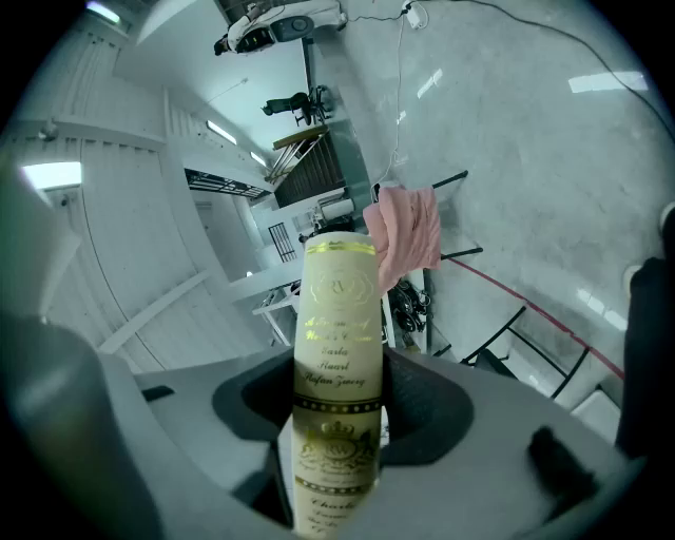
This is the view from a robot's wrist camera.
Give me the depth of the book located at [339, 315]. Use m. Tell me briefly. Along the camera's viewing axis, the book located at [339, 315] is 0.078 m out.
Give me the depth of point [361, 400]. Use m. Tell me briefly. Along the camera's viewing axis, point [361, 400] is 0.067 m out.
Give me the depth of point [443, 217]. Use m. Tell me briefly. Along the camera's viewing axis, point [443, 217] is 1.200 m out.
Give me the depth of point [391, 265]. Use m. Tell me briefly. Along the camera's viewing axis, point [391, 265] is 0.858 m out.
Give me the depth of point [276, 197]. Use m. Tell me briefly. Along the camera's viewing axis, point [276, 197] is 7.026 m out.
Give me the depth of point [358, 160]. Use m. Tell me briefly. Along the camera's viewing axis, point [358, 160] is 2.366 m out.
